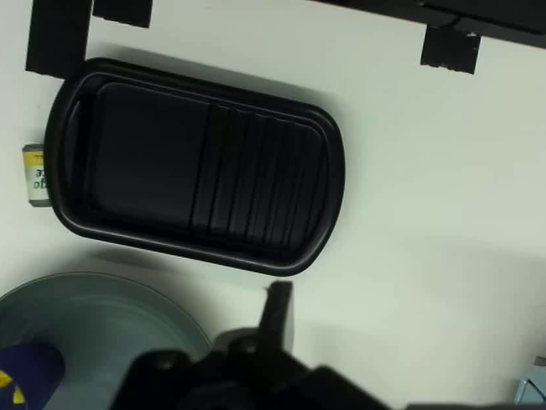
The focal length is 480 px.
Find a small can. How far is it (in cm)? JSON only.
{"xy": [34, 151], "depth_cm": 41.4}
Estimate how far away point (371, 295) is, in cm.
46.6
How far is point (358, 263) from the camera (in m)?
0.460
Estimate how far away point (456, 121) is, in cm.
43.8
